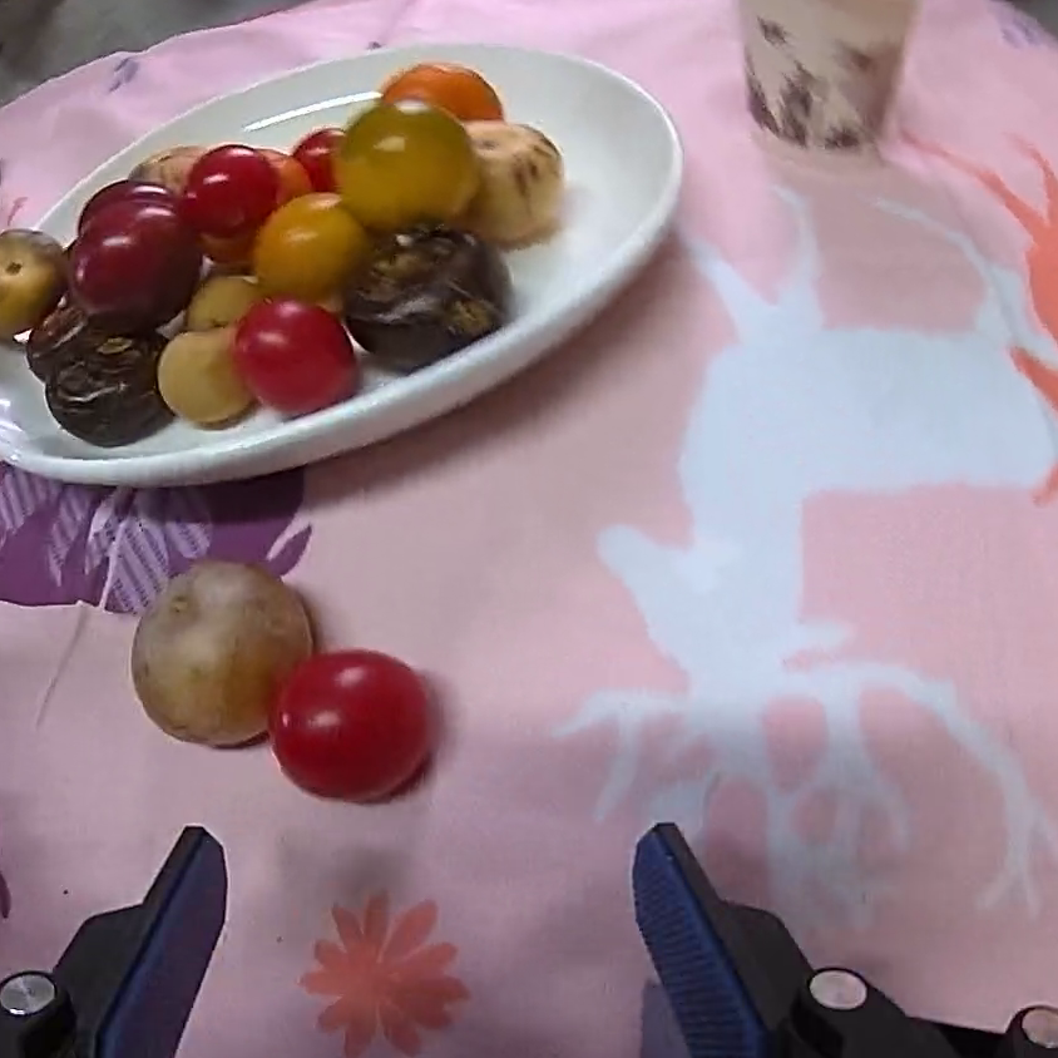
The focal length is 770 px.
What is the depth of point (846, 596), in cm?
15.1
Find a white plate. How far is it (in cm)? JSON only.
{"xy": [606, 199], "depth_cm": 21.6}
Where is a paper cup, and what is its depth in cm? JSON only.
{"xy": [820, 33], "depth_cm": 16.6}
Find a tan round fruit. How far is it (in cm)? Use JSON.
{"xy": [219, 651], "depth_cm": 15.3}
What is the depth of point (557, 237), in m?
0.218
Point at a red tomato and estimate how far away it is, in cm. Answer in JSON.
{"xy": [349, 722], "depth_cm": 14.5}
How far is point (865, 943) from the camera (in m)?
0.121
